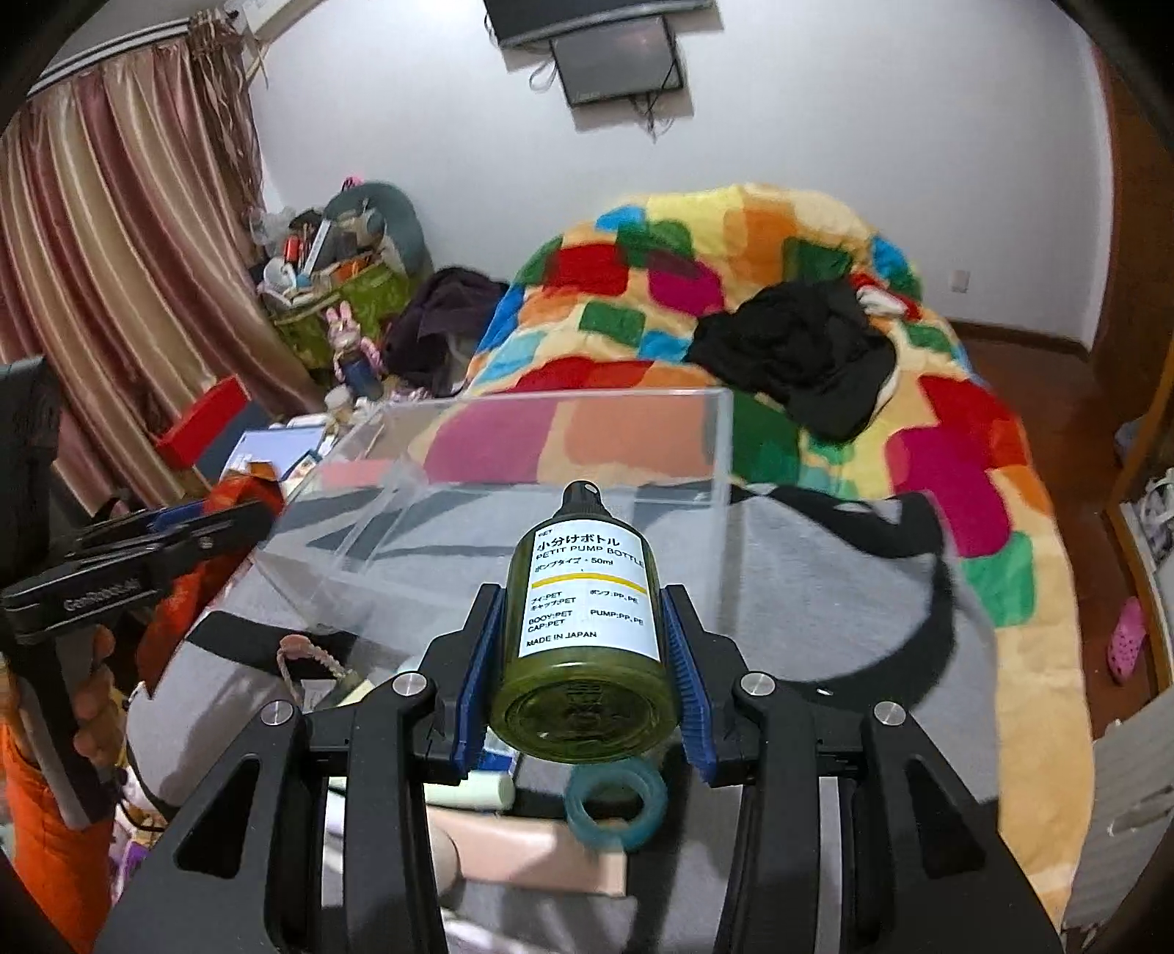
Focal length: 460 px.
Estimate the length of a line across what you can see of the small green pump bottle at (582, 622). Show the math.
Physical size: about 3.4 cm
Endpoints: (506, 613), (662, 633)
Size in the image = sqrt((662 - 506)^2 + (633 - 613)^2) = 157 px
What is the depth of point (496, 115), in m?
1.232
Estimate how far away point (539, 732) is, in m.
0.089
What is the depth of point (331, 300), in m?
1.452
